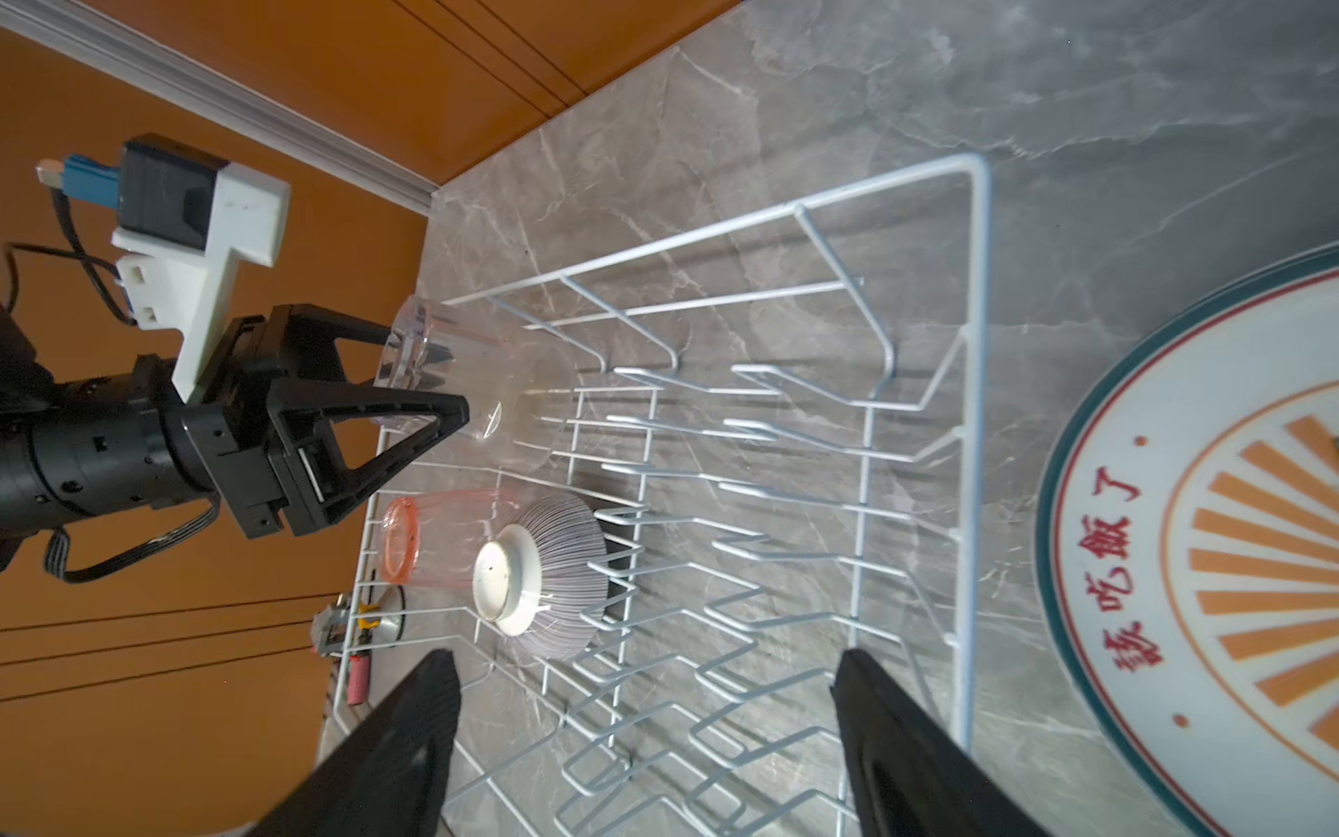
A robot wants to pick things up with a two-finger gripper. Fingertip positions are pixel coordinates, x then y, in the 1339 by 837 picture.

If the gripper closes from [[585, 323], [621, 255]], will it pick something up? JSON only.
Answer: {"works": true}

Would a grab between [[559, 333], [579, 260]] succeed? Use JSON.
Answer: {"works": true}

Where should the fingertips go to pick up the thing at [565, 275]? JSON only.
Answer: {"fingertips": [[548, 336], [596, 255]]}

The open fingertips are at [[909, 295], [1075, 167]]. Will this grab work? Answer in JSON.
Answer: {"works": true}

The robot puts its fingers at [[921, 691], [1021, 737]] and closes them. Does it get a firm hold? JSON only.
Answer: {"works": false, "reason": "off_balance"}

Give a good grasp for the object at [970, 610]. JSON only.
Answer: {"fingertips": [[948, 294], [1044, 283]]}

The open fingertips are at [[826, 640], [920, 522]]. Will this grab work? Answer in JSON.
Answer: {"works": false, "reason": "blocked"}

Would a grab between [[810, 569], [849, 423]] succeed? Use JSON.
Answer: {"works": true}

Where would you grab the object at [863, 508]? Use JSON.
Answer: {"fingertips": [[805, 491], [913, 529]]}

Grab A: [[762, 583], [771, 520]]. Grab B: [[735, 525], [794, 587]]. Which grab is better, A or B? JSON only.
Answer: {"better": "A", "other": "slips"}

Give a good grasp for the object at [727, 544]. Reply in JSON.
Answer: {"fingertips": [[755, 593], [773, 511]]}

